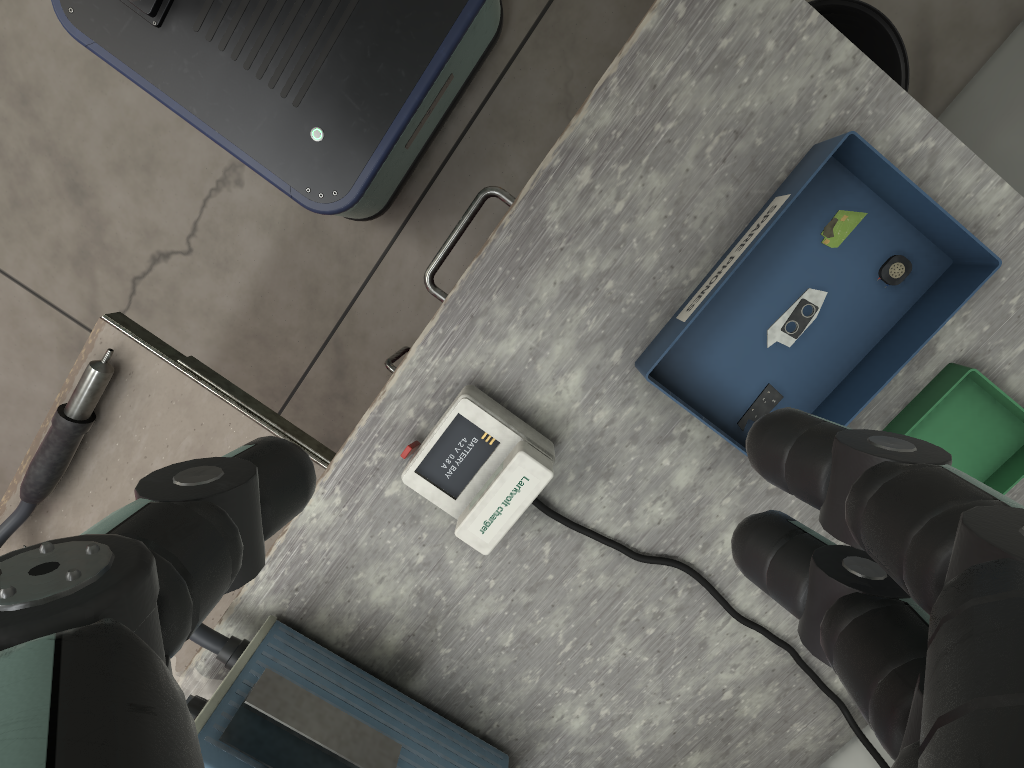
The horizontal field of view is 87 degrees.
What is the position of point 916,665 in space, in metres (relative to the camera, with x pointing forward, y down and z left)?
(0.096, 0.050, -0.072)

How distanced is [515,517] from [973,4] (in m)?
1.306

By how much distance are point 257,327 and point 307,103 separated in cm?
52.9

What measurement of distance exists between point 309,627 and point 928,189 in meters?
0.577

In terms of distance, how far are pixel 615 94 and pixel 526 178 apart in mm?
769

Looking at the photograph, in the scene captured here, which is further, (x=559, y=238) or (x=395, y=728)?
(x=395, y=728)

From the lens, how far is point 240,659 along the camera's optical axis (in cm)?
40.7

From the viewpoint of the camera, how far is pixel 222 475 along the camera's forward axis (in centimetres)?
12.3

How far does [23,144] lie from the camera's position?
1.110 m

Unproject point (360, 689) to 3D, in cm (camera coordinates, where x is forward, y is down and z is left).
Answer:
(44.8, 25.3, 12.6)

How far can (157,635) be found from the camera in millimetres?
89

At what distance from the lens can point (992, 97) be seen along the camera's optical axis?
918 millimetres

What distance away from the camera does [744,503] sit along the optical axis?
0.423 m

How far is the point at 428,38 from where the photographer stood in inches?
31.62

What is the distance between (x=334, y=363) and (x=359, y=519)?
2.697 feet

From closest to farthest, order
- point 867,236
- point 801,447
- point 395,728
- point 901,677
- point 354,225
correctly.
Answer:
1. point 901,677
2. point 801,447
3. point 867,236
4. point 395,728
5. point 354,225

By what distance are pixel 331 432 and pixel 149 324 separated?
18.04 inches

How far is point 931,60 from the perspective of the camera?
1013mm

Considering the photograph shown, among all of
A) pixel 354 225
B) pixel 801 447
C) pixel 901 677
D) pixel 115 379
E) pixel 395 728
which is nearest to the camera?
pixel 901 677

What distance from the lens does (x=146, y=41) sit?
818 millimetres

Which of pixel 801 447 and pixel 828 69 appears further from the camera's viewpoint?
pixel 828 69

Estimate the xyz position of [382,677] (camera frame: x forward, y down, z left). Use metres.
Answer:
(0.476, 0.258, 0.114)

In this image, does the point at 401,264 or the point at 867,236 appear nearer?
the point at 867,236
